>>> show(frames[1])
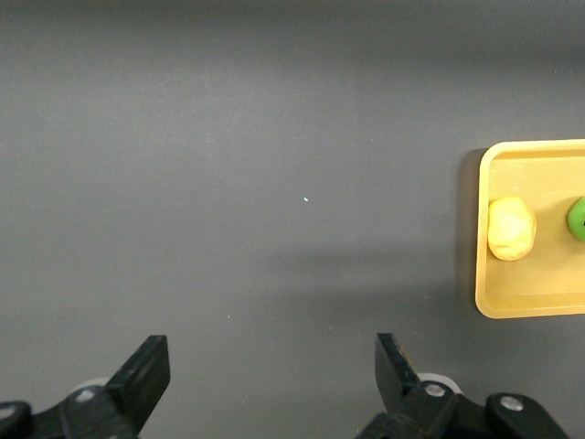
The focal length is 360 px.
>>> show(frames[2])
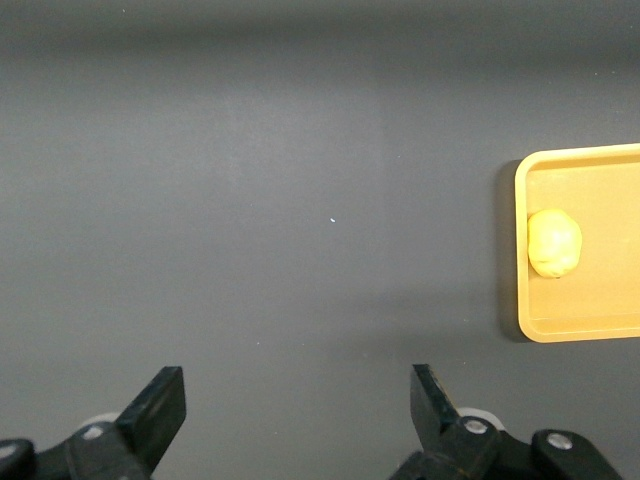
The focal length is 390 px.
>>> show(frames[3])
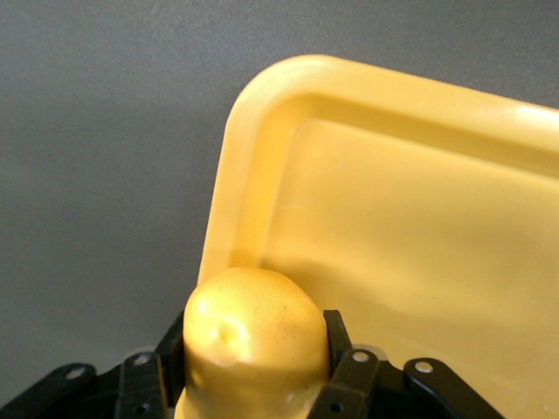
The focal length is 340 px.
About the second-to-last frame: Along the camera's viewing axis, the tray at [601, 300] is 55 centimeters out.
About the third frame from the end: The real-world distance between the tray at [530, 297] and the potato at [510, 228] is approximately 15 centimeters.
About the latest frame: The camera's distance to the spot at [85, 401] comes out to 10 centimeters.
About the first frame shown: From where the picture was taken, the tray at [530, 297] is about 55 centimeters away.
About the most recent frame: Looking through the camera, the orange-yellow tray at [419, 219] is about 16 centimeters away.
